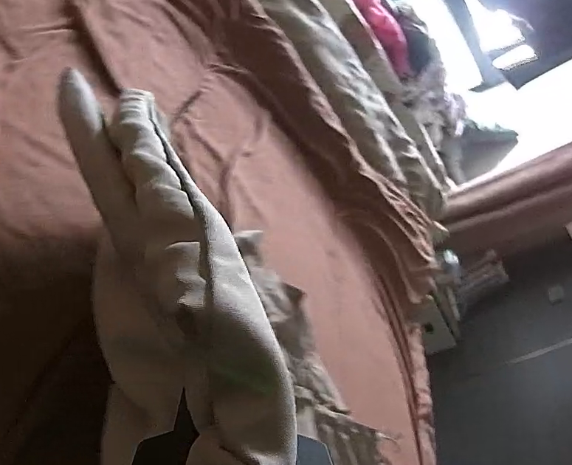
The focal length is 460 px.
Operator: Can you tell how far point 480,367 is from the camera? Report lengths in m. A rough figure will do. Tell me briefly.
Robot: From the lens, point 480,367 is about 1.9 meters away.
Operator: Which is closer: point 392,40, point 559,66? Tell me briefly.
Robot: Of point 392,40 and point 559,66, the one in front from the camera's view is point 392,40.
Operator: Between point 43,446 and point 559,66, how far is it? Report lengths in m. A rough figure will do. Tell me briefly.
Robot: The direct distance between point 559,66 and point 43,446 works out to 2.6 meters.
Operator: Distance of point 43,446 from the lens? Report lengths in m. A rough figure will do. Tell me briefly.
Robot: From where the picture was taken, point 43,446 is about 0.2 meters away.
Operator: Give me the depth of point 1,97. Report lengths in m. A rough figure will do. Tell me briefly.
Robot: The depth of point 1,97 is 0.3 meters.
